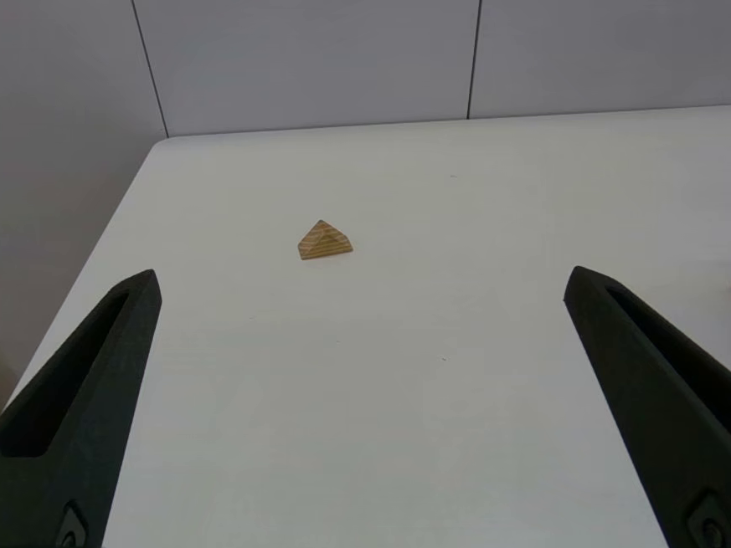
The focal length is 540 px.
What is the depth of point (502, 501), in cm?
31.0
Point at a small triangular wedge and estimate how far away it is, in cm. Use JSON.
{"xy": [323, 241], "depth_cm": 49.3}
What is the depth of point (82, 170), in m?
0.76
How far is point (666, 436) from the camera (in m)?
0.09
